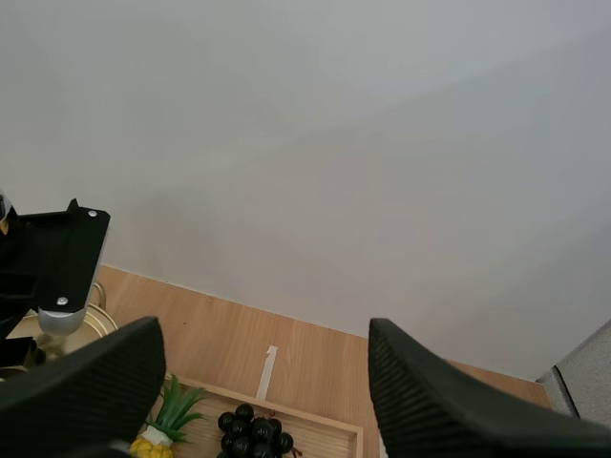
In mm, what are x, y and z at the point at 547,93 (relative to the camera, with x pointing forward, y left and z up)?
(329, -216, 126)

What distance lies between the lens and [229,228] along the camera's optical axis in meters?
0.48

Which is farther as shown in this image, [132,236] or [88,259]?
[132,236]

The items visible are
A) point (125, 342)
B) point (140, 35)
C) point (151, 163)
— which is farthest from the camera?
point (151, 163)

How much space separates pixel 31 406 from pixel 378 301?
1.608 feet

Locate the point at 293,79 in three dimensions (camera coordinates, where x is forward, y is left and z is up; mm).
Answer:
(355, 14, 148)

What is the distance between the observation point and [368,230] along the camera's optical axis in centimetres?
45.1

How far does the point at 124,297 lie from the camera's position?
535 mm

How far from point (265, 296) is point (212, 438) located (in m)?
0.20

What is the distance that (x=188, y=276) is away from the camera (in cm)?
55.4

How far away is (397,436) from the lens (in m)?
0.09

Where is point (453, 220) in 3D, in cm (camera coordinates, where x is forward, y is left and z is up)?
(42.6, -16.9, 1.4)

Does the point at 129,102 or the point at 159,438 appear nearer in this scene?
the point at 159,438

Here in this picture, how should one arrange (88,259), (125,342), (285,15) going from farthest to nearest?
1. (285,15)
2. (88,259)
3. (125,342)

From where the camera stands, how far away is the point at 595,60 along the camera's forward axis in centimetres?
30.9

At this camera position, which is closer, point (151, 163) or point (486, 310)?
point (151, 163)

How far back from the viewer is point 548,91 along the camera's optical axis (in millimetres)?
328

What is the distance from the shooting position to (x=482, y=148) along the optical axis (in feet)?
1.21

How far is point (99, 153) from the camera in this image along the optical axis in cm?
44.1

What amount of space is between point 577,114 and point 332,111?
0.23 metres

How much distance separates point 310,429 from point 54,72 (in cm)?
49.2

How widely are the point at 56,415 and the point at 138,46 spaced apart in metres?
0.38

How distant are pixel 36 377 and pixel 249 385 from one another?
440mm
